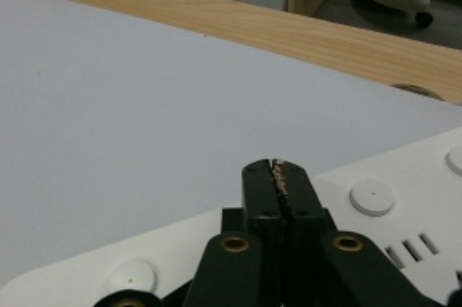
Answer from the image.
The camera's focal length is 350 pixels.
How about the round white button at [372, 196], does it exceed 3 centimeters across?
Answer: No.
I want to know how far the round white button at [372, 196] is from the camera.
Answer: 12.0 centimeters.
